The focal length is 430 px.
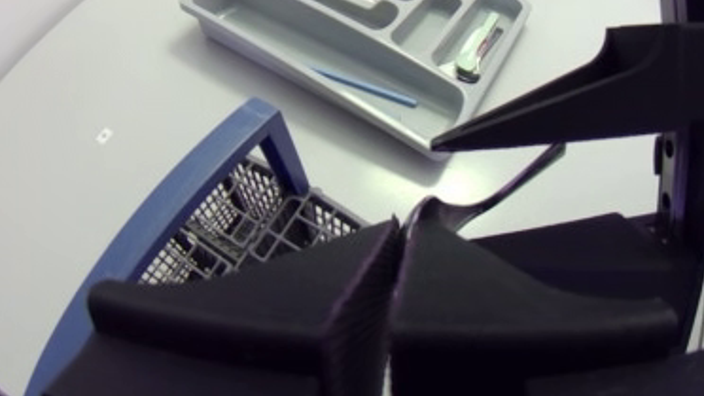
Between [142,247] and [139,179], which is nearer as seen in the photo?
[142,247]

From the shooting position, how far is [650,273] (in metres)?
0.109

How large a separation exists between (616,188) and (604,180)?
0.62 inches

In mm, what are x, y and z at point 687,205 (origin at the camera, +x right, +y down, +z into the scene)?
(107, 8, 108)

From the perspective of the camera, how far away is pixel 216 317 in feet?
0.150

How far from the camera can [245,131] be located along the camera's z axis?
0.584 ft

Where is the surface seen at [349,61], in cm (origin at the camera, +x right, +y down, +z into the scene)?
(-0.5, -15.3, 46.8)

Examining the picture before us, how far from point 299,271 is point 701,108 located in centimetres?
11.3

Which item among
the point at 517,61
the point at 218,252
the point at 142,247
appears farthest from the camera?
the point at 517,61

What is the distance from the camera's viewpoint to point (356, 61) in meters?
0.464

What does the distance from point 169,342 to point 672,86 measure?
125 mm

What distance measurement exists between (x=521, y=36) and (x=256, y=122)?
446mm

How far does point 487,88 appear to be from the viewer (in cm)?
42.3

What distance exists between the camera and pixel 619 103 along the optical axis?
98 mm

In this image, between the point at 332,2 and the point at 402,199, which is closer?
the point at 402,199

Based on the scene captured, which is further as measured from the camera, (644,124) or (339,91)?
(339,91)

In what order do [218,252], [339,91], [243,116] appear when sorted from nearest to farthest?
[243,116] → [218,252] → [339,91]

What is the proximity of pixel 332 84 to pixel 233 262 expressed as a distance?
21.6 centimetres

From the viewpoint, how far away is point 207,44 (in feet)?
1.596

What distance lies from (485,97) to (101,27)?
53.1cm

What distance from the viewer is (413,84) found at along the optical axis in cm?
44.3

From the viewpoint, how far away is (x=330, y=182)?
0.405 m

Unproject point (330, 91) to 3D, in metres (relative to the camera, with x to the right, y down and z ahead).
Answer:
(-0.022, -0.100, 0.399)
